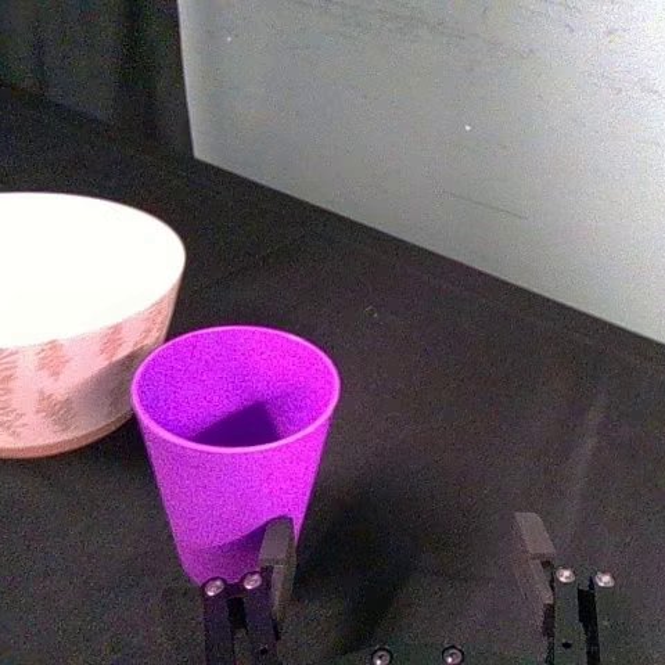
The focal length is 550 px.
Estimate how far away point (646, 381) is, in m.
0.36
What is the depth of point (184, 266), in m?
0.40
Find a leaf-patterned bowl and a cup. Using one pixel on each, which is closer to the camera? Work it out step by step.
Leaf-patterned bowl: at (50, 290), depth ≈ 29.2 cm
Cup: at (234, 402), depth ≈ 21.5 cm
Depths: 21.5 < 29.2
Closer to the camera: cup
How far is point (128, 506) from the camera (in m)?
0.23
